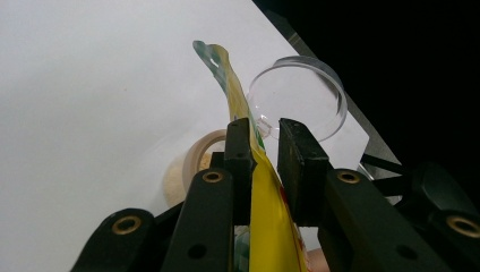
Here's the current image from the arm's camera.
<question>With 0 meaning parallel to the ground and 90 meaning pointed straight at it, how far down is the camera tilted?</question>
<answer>56 deg</answer>
